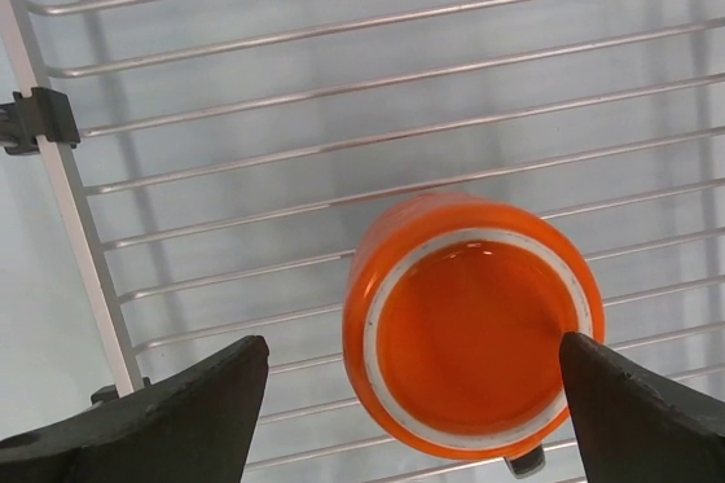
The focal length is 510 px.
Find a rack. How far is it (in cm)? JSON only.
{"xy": [80, 250], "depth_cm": 19.8}
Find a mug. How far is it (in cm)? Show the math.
Pixel: (465, 323)
Opposite edges: (442, 458), (500, 204)
Size in the image = √((500 − 442)² + (458 − 204)²) = 261 px
Real size ≈ 8.1 cm
Distance from the camera = focal length × real size ÷ size in the image = 510 × 8.1 ÷ 261 = 15.8 cm
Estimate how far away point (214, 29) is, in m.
0.247
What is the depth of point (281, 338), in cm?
28.1
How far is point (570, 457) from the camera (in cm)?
31.2
